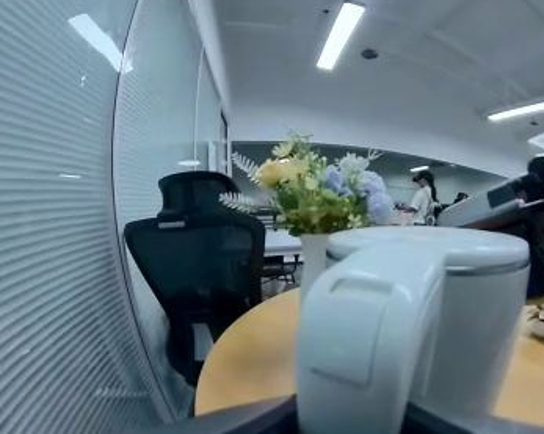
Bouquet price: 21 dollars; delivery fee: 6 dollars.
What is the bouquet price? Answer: 21 dollars.
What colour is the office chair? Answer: The office chair is black.
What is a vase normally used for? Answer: Holding flowers.
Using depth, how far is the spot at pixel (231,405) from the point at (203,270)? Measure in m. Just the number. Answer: 0.53
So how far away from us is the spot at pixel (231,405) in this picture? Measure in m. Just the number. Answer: 0.29
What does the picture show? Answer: An office with a white handled container and a vase of flowers on a round wooden table, beside a mesh-backed chair and a wall with blinds.
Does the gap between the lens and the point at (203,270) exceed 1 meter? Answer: Nope
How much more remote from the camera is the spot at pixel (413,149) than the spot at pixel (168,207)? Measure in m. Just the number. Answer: 2.71
